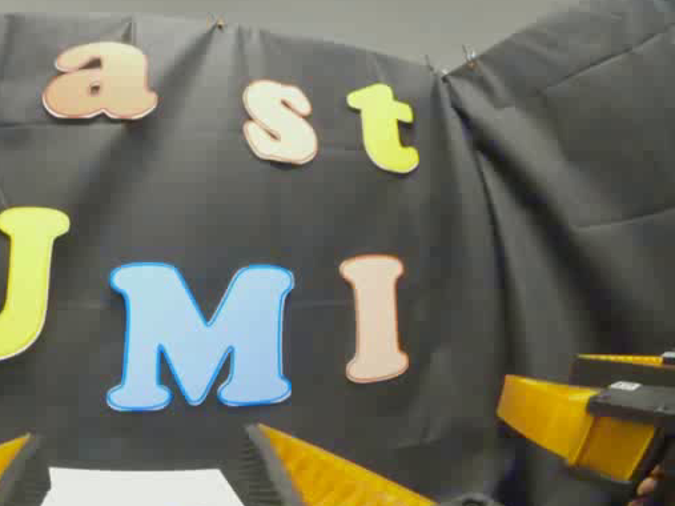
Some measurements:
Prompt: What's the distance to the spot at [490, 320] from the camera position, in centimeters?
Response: 109.4

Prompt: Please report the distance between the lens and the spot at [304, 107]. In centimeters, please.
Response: 106.0

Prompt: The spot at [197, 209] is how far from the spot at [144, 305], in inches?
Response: 9.9

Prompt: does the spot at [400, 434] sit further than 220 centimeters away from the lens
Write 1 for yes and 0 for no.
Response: 0

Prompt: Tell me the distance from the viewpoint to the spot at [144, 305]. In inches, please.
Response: 28.2

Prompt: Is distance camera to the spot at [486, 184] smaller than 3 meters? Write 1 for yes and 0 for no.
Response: 1

